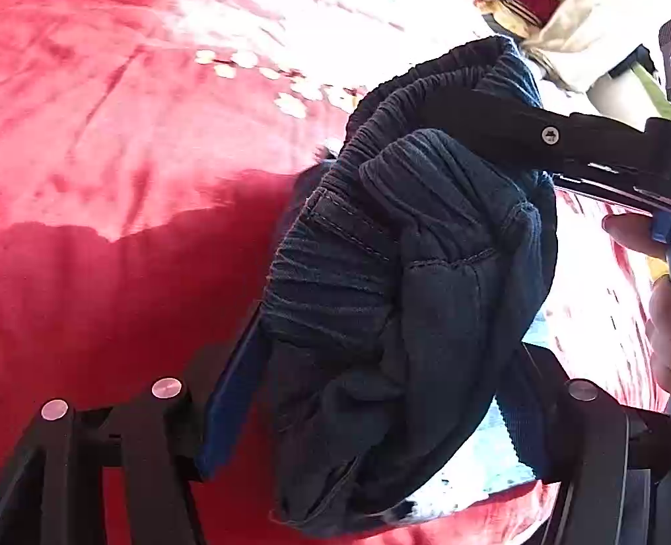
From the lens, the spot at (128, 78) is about 21.6cm away.
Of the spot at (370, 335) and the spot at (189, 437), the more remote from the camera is the spot at (370, 335).
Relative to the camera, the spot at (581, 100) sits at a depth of 133.6cm.
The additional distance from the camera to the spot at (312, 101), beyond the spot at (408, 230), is 19.3cm.
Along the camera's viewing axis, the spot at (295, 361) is 11.0cm out.
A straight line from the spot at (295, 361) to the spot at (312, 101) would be 23.5cm long.
